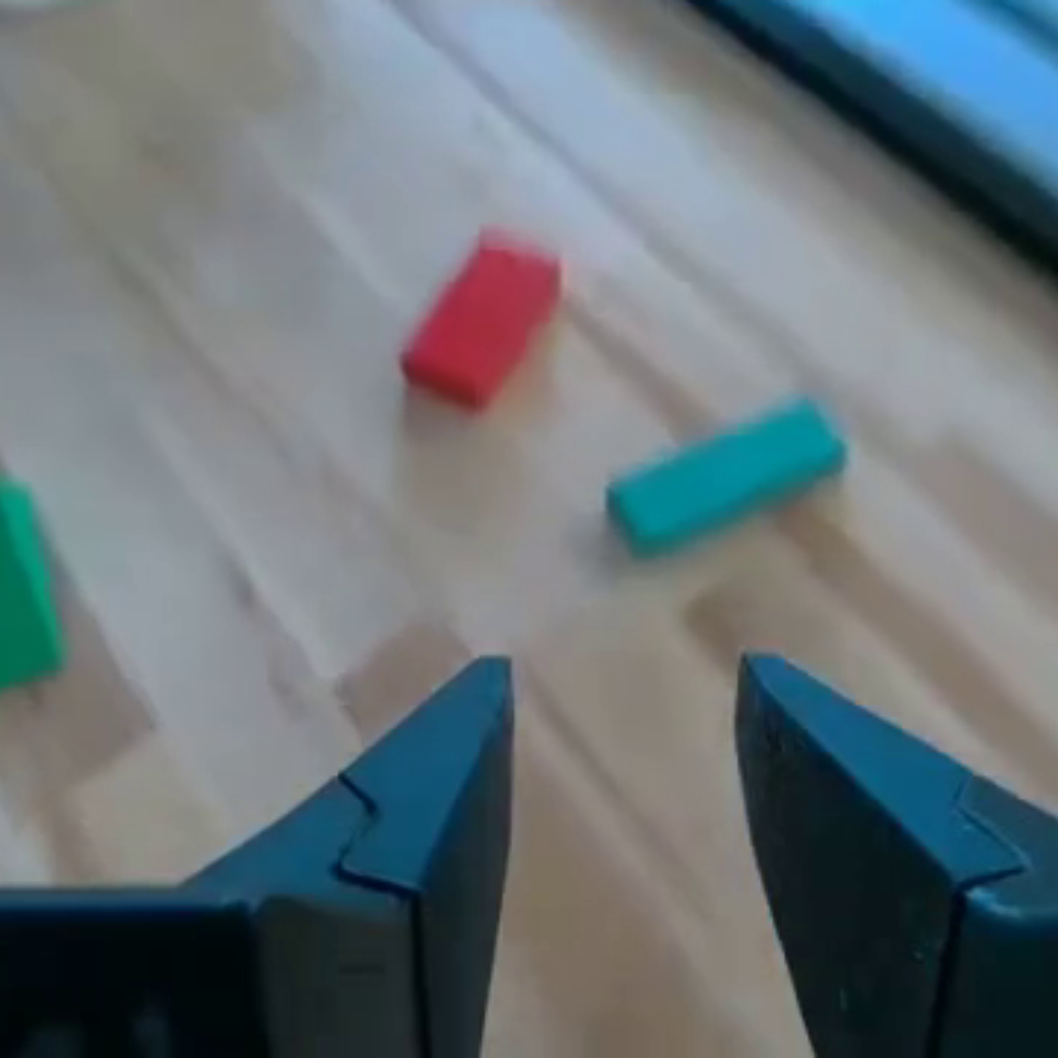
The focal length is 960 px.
Query: Suppose the robot is aiming for the red block seen at <480, 312> but is positioned above the teal-green block seen at <727, 480> by mistake. To fix this, should it move left or right?
Options: left | right
Result: left
Query: With a dark bar growing down from the image's top, would the teal-green block seen at <727, 480> stay uncovered longer than the red block seen at <480, 312>?
Options: yes | no
Result: yes
Query: If this photo were mirrored top-to-bottom, would the teal-green block seen at <727, 480> appear on the right or left of the red block seen at <480, 312>?
Options: left | right
Result: right
